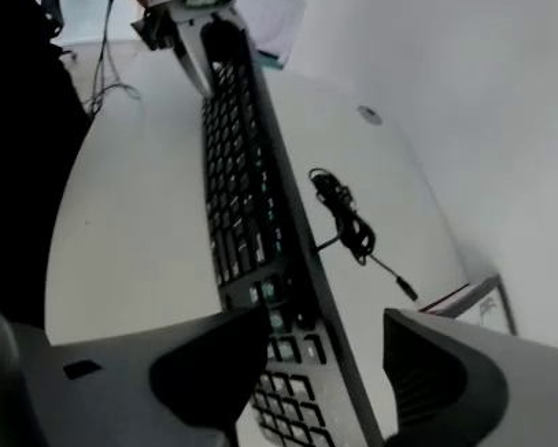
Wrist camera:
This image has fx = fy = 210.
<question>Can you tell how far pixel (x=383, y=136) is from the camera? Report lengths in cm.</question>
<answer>38.8</answer>
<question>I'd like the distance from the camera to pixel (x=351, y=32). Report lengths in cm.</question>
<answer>57.8</answer>
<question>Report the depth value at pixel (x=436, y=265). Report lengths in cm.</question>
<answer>27.7</answer>
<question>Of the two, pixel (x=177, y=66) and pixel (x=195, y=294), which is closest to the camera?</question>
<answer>pixel (x=195, y=294)</answer>
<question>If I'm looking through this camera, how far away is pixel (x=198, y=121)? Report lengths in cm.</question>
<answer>27.9</answer>
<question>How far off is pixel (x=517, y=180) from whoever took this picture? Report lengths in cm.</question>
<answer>19.3</answer>
